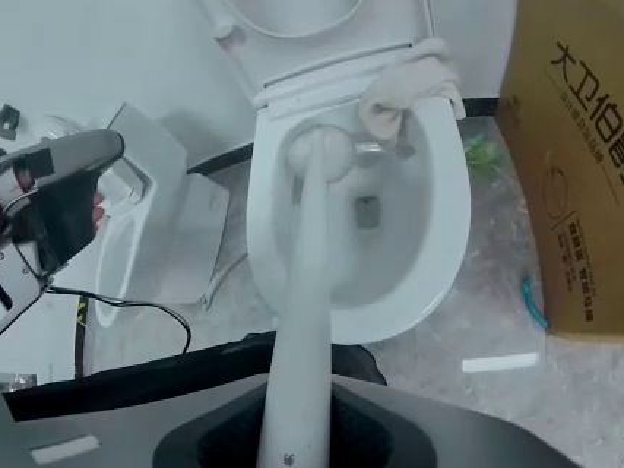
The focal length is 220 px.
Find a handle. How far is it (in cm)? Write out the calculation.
Position in the image: (298, 364)
Endpoints: (271, 366), (331, 374)
Size in pixels = √((331 - 271)² + (374 - 366)²) = 61 px
True size ≈ 2.6 cm
Distance from the camera = focal length · true size / size in pixels = 220 · 2.6 / 61 = 9.4 cm
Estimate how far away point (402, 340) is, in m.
0.603
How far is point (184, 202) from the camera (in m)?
0.816
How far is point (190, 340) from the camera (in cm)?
93.1
